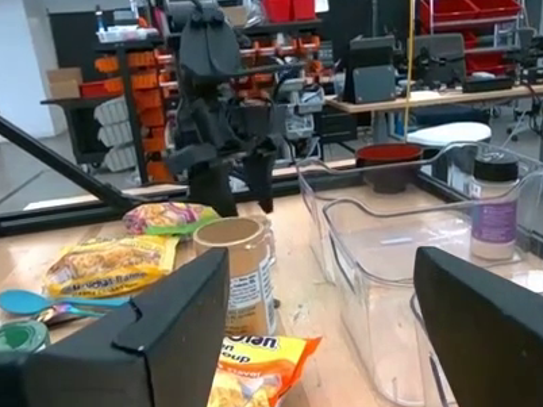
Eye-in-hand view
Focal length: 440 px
Q: Does the green lid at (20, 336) fail to be nearer the camera than the jar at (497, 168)?
A: No.
Q: If I widen the canvas only on the side opposite where the green lid lies relative to the gripper, do I extend the right or left edge?
A: Right.
Q: If the orange ramen packet at (260, 364) and the jar traded places, would the orange ramen packet at (260, 364) end up to the right or left of the jar?
A: Right.
Q: To slide the jar toward the centre of the photo, which side of it should you push on, right or left?
A: Right.
Q: If sunlight bounced off a mirror at the green lid and landed on the orange ramen packet at (260, 364), which way in the frame would the reflected light travel, right or left?
A: Right.
Q: Were the two exactly the same model, which would appear bigger in this gripper's view, the jar or the orange ramen packet at (260, 364)?
A: The orange ramen packet.
